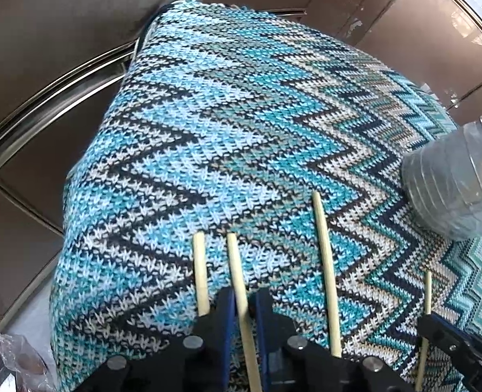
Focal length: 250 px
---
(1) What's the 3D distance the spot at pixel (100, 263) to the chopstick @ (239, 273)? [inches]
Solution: 2.8 inches
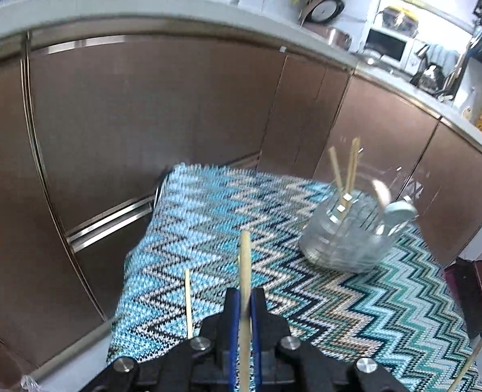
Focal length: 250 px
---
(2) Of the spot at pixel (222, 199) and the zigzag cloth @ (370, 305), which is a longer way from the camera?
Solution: the spot at pixel (222, 199)
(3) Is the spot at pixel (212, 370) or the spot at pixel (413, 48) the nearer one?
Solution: the spot at pixel (212, 370)
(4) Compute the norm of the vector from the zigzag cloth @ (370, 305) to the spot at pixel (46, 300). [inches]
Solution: 23.2 inches
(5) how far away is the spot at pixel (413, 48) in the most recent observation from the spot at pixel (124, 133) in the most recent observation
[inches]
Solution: 63.8 inches
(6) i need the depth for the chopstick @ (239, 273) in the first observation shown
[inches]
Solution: 4.7 inches
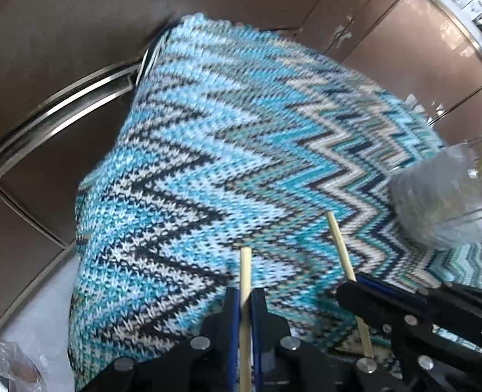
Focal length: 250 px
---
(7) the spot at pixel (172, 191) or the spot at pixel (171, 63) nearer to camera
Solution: the spot at pixel (172, 191)
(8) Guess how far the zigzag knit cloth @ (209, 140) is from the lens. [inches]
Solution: 6.5 inches
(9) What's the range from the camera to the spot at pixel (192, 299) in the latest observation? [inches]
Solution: 4.7 inches
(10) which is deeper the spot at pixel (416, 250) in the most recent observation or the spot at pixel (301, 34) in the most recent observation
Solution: the spot at pixel (301, 34) in the most recent observation
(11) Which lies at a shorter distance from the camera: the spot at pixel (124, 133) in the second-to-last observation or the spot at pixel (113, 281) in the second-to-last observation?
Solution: the spot at pixel (124, 133) in the second-to-last observation
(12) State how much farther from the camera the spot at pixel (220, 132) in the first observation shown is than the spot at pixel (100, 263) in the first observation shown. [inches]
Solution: 1.9 inches
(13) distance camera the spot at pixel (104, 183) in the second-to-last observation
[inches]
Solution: 14.7 inches
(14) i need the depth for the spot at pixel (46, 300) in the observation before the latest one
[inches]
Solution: 13.6 inches
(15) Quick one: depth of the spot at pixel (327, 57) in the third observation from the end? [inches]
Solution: 8.9 inches
